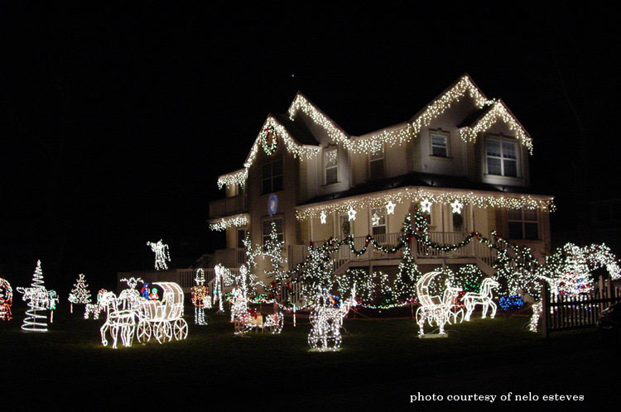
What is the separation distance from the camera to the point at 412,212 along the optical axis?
26.0m

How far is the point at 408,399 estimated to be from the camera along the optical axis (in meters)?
8.83

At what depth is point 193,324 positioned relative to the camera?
70.0 feet

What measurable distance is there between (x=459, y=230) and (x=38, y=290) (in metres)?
16.9

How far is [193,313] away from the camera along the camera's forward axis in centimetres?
2689

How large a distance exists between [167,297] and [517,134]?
817 inches

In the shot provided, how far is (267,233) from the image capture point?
34.6 meters

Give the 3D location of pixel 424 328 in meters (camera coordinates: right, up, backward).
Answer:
(3.19, -3.45, -18.53)

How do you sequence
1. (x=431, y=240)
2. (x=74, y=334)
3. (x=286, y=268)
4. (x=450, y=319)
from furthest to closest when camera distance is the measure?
(x=286, y=268), (x=431, y=240), (x=450, y=319), (x=74, y=334)

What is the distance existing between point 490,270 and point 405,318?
16.7ft

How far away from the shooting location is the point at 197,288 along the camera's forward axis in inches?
902

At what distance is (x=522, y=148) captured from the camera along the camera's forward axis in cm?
3119

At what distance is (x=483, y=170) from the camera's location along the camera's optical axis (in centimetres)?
2958

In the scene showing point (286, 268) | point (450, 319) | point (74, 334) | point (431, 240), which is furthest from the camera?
point (286, 268)

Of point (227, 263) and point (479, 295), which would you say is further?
point (227, 263)

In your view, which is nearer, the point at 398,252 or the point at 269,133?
the point at 398,252

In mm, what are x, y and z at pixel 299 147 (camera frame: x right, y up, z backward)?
(-538, 2808, -31812)

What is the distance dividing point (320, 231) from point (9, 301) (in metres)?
13.9

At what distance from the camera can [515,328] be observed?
711 inches

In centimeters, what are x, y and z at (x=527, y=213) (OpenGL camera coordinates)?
(1008, -33, -3080)

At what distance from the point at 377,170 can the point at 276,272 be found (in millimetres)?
7146

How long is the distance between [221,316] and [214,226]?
15.1m

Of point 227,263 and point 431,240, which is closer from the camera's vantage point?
point 431,240
